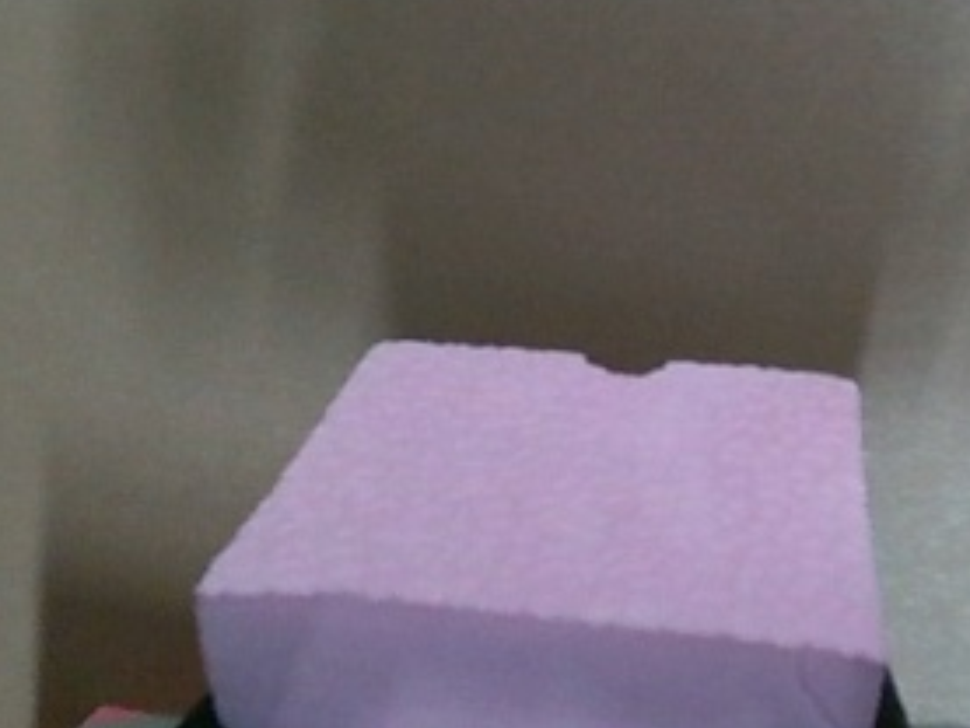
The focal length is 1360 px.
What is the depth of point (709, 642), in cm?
11.2
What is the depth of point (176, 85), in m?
0.187
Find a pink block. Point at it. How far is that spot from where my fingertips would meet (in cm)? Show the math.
Where the fingertips would meet: pixel (577, 699), depth ≈ 16.4 cm
Pink block: pixel (548, 635), depth ≈ 11.3 cm
Ahead = object depth - fingertip depth = 11.3 - 16.4 = -5.1 cm
Right of the fingertips ≈ 0.1 cm
Down from the fingertips ≈ -2.5 cm
Distance = √(ahead² + right² + down²) = √((-5.1)² + 0.1² + (-2.5)²) = 5.7 cm
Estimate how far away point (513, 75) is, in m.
0.181
